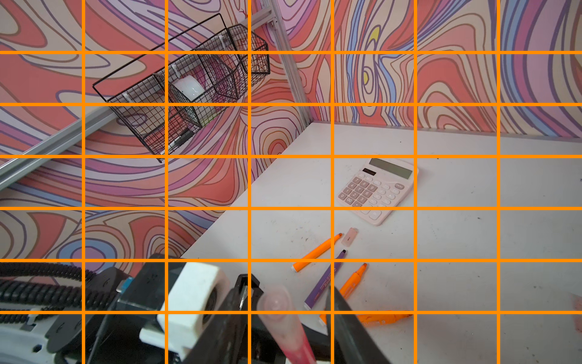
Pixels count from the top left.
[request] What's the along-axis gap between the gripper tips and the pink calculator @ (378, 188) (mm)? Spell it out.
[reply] three hundred twenty-seven millimetres
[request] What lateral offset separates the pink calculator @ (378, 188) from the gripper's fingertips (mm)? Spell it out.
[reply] right two hundred twenty-two millimetres
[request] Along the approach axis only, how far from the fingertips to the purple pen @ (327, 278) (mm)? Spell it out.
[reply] one hundred ninety-three millimetres
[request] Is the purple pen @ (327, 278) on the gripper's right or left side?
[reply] right
